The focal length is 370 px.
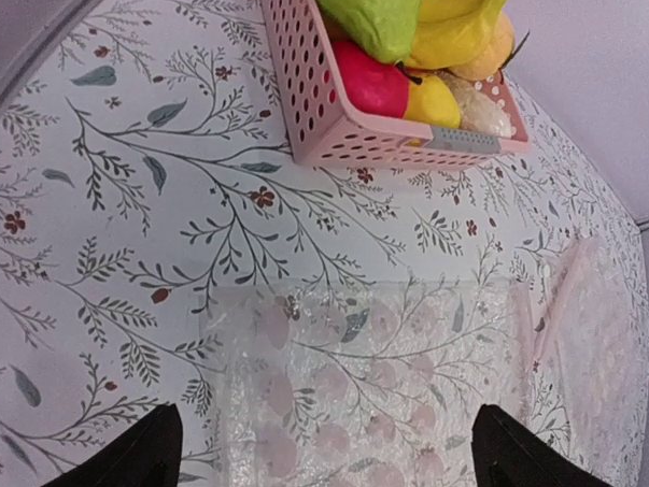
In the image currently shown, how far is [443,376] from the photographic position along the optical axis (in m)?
0.28

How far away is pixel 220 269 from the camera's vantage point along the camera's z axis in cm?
21.9

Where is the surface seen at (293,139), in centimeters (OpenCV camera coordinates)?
(-2.2, -7.5, 25.6)

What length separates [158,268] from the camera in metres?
0.20

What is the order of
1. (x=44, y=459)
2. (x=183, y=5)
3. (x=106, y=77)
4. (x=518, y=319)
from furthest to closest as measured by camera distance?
(x=518, y=319), (x=183, y=5), (x=106, y=77), (x=44, y=459)

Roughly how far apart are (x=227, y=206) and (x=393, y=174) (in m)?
0.15

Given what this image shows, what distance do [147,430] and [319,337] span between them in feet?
0.55

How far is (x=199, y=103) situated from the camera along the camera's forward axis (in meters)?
0.24

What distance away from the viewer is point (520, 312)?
35.0 centimetres

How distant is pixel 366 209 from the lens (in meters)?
0.28

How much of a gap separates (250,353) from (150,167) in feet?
0.43

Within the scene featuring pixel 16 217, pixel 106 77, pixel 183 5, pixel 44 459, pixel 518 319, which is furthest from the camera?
pixel 518 319

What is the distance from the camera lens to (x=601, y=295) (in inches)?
18.10

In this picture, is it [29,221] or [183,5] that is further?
[183,5]

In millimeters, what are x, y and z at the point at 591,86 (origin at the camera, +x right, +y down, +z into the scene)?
(461, -272, 478)

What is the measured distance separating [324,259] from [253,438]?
0.421 ft

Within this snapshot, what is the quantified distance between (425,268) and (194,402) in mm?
205

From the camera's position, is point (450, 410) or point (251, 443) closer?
point (251, 443)

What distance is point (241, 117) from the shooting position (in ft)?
0.83

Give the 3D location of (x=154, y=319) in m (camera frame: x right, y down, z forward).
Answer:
(-0.097, 0.044, 0.192)

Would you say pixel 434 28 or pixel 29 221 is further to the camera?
pixel 434 28

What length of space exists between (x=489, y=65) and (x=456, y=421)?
305 mm

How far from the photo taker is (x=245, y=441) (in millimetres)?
197
